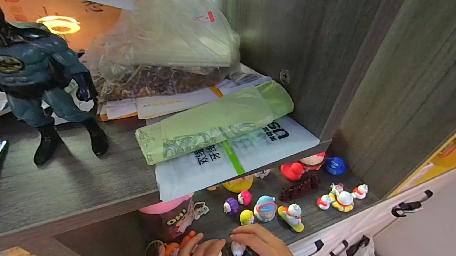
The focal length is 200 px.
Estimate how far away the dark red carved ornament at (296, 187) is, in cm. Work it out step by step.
Edges: (278, 199), (318, 179)
Physical size ≈ 10.1 cm
Apparent size = √((318 - 278)² + (199 - 179)²) = 45 px
Depth = focal length · physical size / apparent size = 200 · 10.1 / 45 = 44.9 cm
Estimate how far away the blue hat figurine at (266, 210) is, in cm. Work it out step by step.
Edges: (265, 195), (265, 222)
Physical size ≈ 5.4 cm
Apparent size = 222 - 195 = 27 px
Depth = focal length · physical size / apparent size = 200 · 5.4 / 27 = 40.0 cm
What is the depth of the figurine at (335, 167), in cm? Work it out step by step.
Edges: (324, 166), (345, 166)
Physical size ≈ 5.1 cm
Apparent size = 345 - 324 = 21 px
Depth = focal length · physical size / apparent size = 200 · 5.1 / 21 = 48.6 cm
